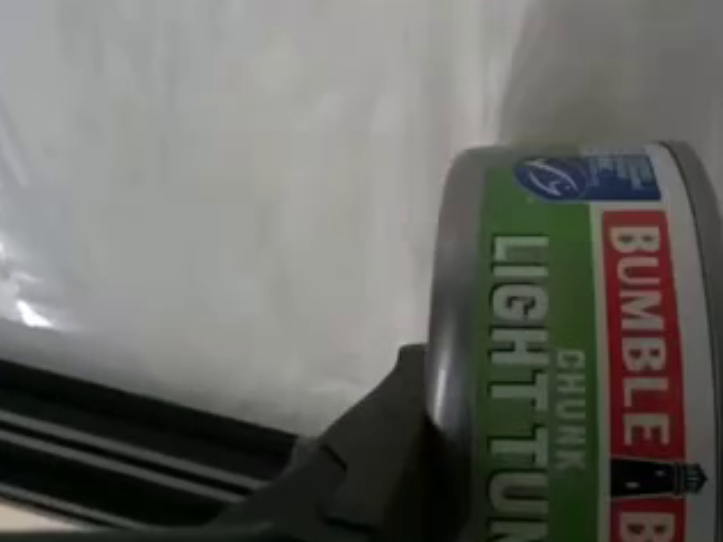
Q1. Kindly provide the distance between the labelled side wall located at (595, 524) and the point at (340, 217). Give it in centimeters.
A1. The actual distance between the labelled side wall located at (595, 524) and the point at (340, 217) is close to 12.1 cm.

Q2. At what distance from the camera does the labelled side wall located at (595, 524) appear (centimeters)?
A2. Measured from the camera, the labelled side wall located at (595, 524) is 7.3 cm away.

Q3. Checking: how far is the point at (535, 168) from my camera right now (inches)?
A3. In this image, the depth of the point at (535, 168) is roughly 3.7 in.

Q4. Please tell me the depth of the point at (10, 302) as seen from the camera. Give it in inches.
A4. In camera coordinates, the point at (10, 302) has a depth of 9.7 in.

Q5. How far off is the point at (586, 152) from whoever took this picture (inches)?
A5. Looking through the camera, the point at (586, 152) is about 3.8 in away.

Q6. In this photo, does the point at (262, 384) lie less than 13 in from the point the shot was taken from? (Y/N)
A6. Y.

